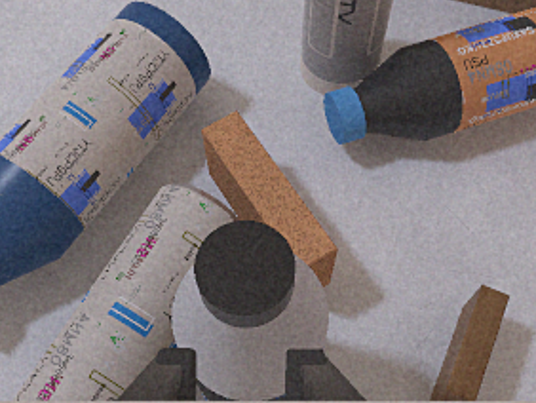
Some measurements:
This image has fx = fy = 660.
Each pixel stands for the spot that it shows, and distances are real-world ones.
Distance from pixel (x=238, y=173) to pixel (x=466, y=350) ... 0.136 m
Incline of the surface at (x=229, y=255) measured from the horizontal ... 0°
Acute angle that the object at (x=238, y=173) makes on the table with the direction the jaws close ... 59°
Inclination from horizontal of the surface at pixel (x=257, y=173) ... 0°
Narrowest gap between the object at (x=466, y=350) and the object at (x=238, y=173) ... 0.068 m
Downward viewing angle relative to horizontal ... 64°
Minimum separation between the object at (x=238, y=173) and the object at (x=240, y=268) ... 0.015 m
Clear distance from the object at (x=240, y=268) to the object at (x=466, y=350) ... 0.058 m
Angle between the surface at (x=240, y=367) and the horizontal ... 64°
